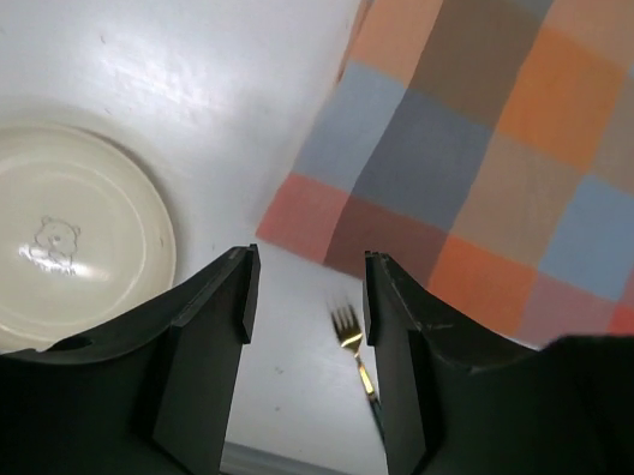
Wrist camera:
For the fabric located at (509,140) to reach the plate located at (58,234), which vertical direction in the image does it need to move?
a. down
b. up
a
Which way along the left-right axis of the frame is the plate located at (58,234) from the hand?
a. right
b. left
b
If the gripper moves right, does it get farther from the fabric located at (509,140)?
a. Yes
b. No
b
